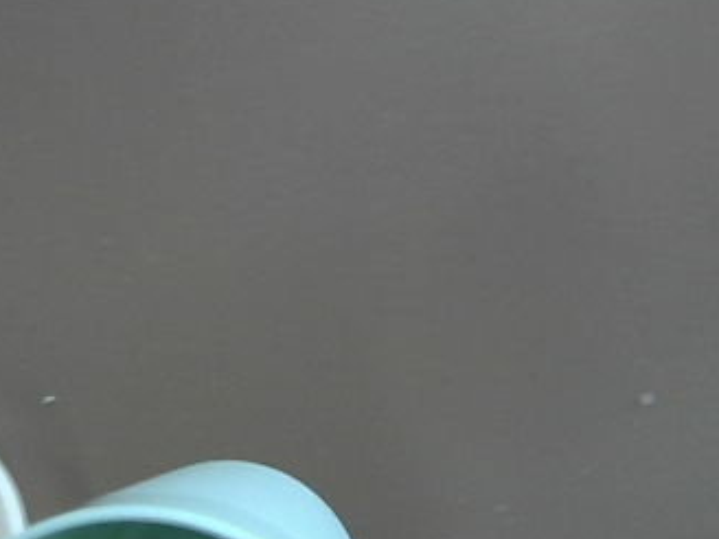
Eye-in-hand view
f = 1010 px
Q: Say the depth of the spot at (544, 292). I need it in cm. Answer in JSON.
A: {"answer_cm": 27.9}
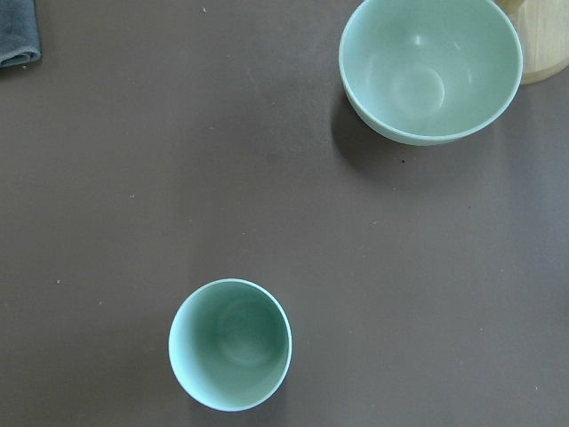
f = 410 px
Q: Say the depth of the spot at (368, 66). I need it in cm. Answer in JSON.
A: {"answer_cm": 34.9}
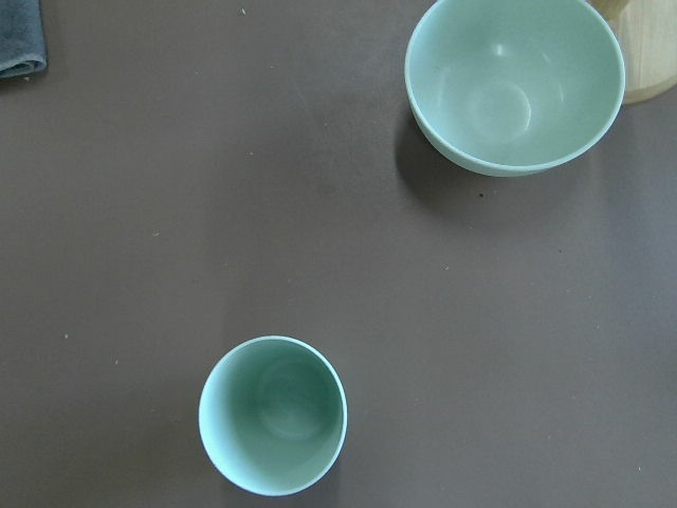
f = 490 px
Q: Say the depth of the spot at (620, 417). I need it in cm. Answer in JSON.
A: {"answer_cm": 31.4}
